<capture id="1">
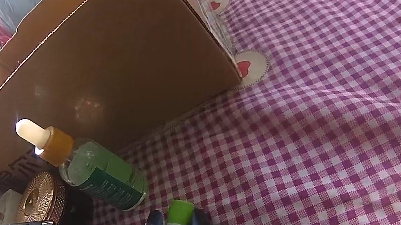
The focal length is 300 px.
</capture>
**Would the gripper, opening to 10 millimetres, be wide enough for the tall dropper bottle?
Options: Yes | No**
No

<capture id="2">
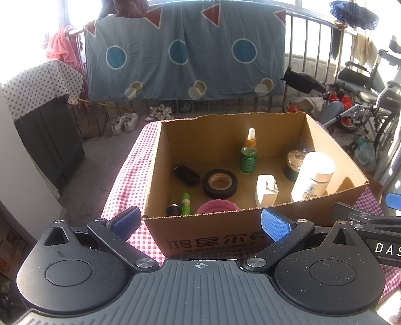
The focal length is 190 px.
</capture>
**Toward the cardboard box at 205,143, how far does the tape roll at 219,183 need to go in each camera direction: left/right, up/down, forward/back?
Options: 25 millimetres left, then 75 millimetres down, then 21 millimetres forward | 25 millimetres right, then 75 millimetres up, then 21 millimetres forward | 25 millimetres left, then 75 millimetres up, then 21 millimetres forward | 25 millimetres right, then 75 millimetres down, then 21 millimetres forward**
25 millimetres left, then 75 millimetres up, then 21 millimetres forward

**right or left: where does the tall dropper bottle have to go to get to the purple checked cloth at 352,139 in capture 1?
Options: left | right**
right

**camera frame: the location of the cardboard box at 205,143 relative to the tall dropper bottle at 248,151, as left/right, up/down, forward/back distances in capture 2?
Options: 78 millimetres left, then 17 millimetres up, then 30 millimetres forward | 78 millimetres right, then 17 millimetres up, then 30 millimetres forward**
78 millimetres left, then 17 millimetres up, then 30 millimetres forward

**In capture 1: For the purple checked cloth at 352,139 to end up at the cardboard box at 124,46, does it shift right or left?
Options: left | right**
left

